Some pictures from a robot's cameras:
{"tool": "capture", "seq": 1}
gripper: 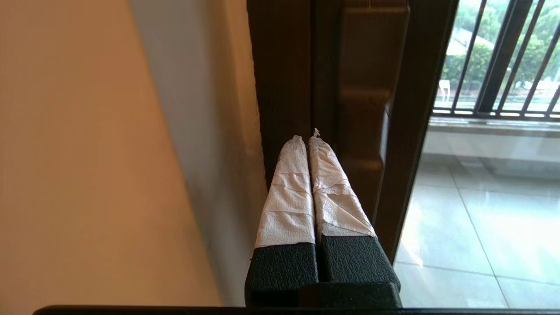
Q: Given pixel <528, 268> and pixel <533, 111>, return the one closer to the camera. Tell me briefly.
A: Pixel <528, 268> is the nearer one.
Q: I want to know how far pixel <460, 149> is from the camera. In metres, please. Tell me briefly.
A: I'd estimate 1.87 metres.
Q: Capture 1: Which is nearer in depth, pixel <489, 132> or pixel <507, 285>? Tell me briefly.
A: Pixel <507, 285> is closer to the camera.
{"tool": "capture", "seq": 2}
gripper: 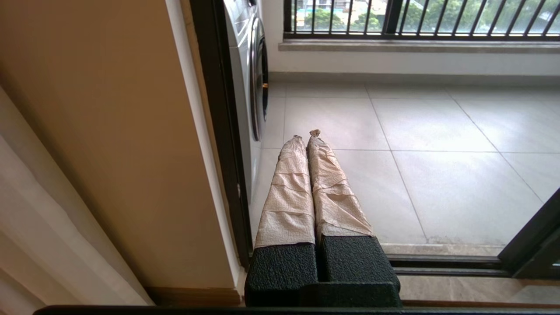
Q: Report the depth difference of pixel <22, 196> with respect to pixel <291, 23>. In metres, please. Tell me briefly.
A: Something like -1.63 metres.
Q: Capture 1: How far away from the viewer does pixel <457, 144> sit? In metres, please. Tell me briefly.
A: That's 1.86 metres.
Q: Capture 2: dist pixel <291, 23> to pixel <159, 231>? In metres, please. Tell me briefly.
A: My estimate is 1.92 metres.
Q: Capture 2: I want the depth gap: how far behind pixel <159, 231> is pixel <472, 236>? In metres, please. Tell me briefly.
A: Just about 0.46 metres.
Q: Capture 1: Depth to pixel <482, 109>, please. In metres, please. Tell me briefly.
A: It's roughly 1.87 metres from the lens.
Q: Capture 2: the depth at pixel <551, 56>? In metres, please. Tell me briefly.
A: Its depth is about 2.10 metres.
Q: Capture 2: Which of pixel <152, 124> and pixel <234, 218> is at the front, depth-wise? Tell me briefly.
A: Pixel <152, 124> is nearer the lens.
